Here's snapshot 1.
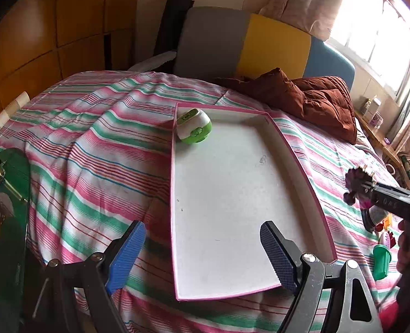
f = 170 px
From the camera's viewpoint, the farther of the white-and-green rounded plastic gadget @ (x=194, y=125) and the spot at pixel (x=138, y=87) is the spot at pixel (x=138, y=87).
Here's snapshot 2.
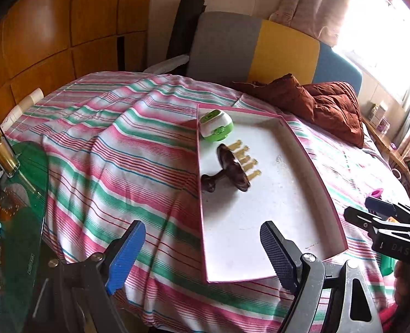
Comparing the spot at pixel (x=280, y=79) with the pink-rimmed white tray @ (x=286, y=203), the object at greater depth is the spot at pixel (x=280, y=79).
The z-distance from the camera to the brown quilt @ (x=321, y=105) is 448 millimetres.
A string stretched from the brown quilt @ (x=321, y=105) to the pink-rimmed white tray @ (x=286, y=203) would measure 458 millimetres.
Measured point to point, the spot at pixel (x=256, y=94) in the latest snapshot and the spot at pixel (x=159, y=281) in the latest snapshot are 491 millimetres apart.
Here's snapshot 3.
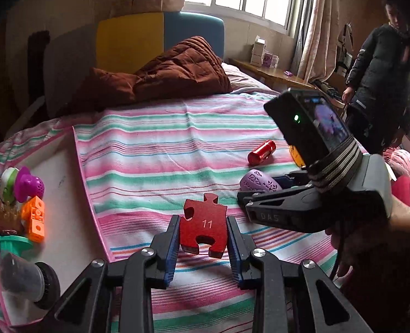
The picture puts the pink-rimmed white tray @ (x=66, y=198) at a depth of 168 millimetres.
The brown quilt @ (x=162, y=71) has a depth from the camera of 393 millimetres.
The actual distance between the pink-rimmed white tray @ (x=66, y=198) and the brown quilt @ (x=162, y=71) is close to 378 millimetres.
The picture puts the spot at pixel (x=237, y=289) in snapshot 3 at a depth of 128 millimetres.
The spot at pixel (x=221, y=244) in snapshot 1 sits 164 millimetres from the camera.
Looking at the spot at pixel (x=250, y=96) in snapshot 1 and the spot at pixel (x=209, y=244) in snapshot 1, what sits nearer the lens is the spot at pixel (x=209, y=244) in snapshot 1.
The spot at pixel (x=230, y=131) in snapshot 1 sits 301 millimetres from the camera.
